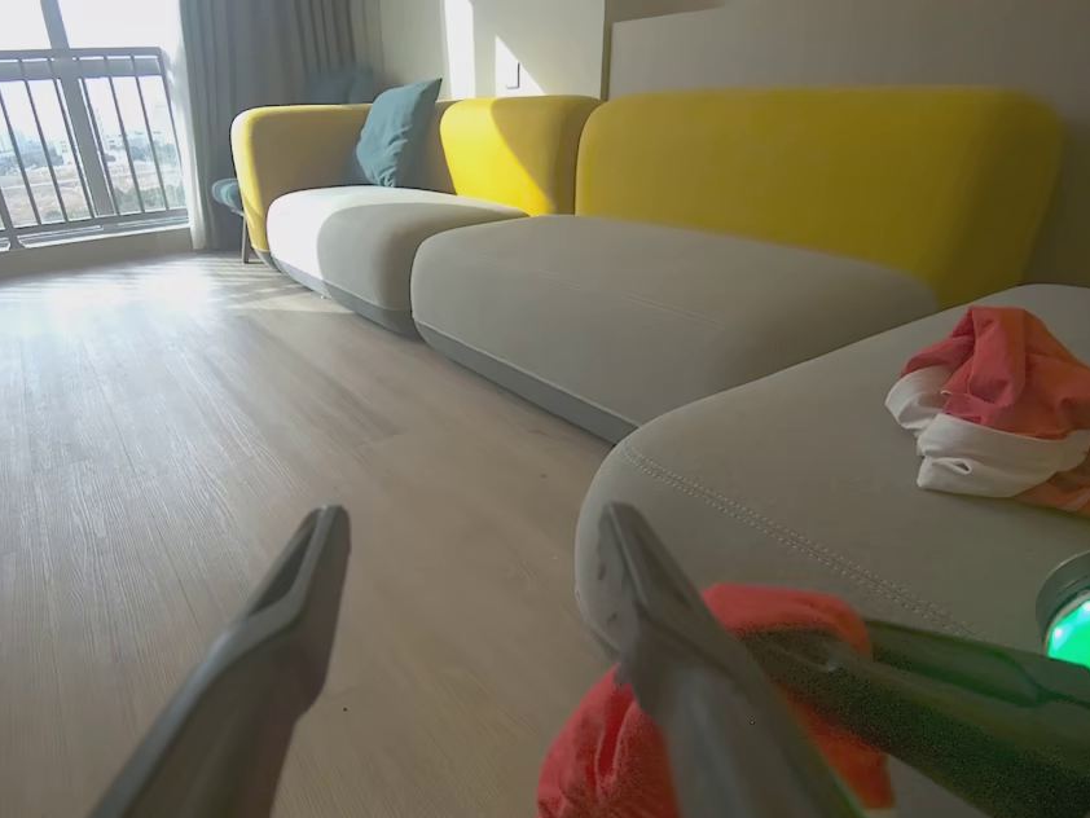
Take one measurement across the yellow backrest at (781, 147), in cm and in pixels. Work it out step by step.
Real size ≈ 103.1 cm
Endpoints: (605, 104), (1042, 213)
Size in pixels = √((1042 − 605)² + (213 − 104)²) = 450 px
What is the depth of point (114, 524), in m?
1.093
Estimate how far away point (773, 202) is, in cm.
134.6
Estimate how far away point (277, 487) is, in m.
1.187
